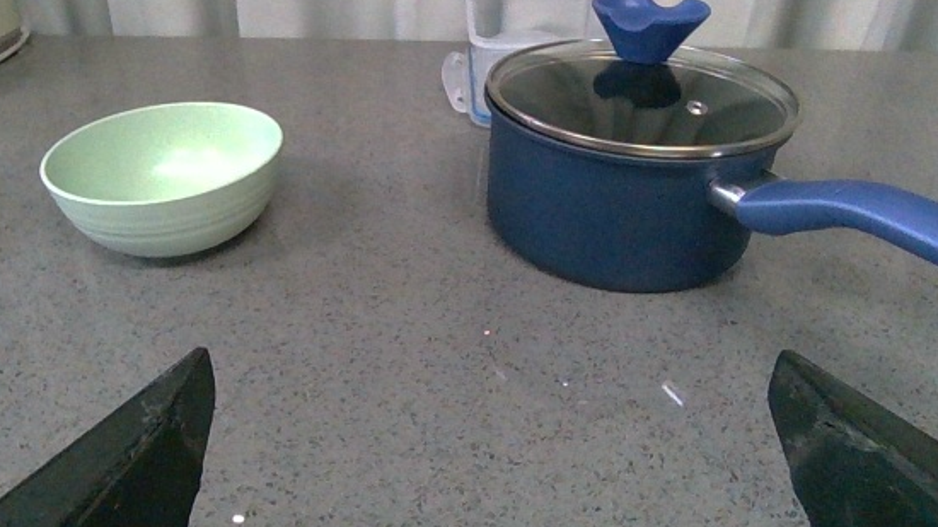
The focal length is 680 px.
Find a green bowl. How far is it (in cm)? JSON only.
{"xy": [166, 179], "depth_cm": 45.4}
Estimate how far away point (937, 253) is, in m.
0.24
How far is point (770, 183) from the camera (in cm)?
31.7
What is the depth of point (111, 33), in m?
0.81
